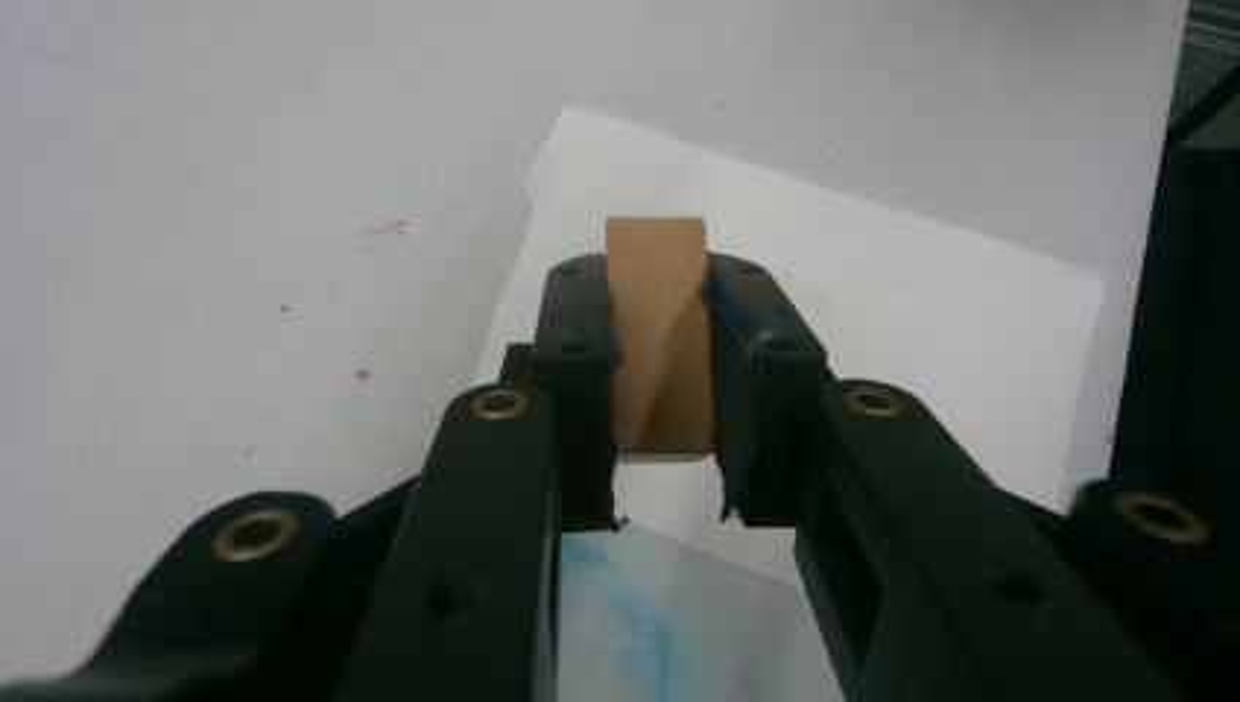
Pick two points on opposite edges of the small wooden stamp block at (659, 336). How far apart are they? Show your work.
True span: about 3.8 cm
Edge pixels: (655, 219), (664, 455)
Span in the image = sqrt((664 - 655)^2 + (455 - 219)^2) = 236 px
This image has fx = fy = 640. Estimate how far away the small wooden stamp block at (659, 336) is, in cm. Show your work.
Depth = focal length * true span / span in the image = 640 * 3.8 / 236 = 10.3 cm
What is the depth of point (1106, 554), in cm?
6.1
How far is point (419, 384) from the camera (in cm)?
16.6
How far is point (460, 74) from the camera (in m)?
0.198
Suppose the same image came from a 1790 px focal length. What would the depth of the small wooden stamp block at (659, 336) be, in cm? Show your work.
Depth = focal length * true span / span in the image = 1790 * 3.8 / 236 = 28.8 cm
